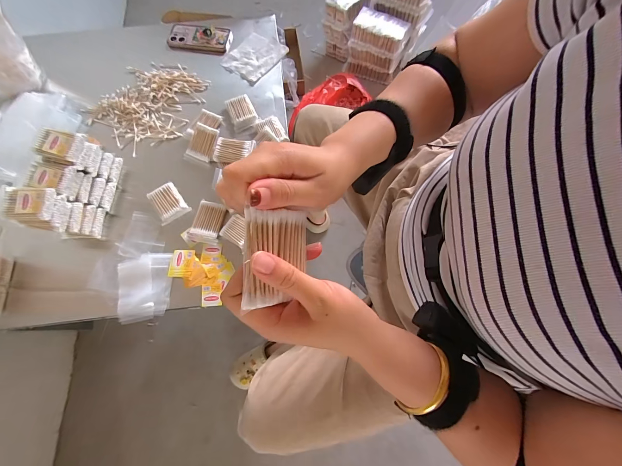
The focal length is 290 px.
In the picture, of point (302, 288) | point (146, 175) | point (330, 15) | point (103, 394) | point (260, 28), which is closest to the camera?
point (302, 288)

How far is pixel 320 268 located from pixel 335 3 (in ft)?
3.360

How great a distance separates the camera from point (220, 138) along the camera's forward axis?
24.50 inches

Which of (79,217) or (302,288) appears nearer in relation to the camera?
(302,288)

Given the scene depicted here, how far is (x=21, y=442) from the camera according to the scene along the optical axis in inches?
32.32

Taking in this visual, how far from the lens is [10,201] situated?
0.480 m

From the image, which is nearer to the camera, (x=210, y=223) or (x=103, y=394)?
(x=210, y=223)

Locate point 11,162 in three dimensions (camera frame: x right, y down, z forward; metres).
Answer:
(-0.604, -0.141, 0.575)

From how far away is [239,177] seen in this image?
195mm

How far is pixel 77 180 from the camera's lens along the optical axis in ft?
1.777

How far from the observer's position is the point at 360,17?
1106 mm

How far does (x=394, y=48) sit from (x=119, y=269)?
114.8 cm

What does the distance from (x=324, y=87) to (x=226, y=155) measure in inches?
27.03

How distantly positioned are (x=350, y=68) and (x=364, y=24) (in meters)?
0.163

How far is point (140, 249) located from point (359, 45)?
1096 mm

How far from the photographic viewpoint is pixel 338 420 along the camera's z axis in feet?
1.347

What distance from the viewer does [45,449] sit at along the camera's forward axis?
83.3 centimetres

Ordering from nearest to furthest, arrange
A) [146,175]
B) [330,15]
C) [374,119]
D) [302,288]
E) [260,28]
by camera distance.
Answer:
[302,288]
[374,119]
[146,175]
[260,28]
[330,15]

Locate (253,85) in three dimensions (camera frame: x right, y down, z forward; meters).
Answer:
(-0.145, -0.371, 0.716)

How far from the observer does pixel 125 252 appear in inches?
22.52

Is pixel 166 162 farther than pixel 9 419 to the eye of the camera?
No

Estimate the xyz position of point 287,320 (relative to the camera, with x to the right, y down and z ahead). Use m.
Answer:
(-0.017, 0.065, 0.212)

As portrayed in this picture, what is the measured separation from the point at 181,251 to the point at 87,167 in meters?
0.240
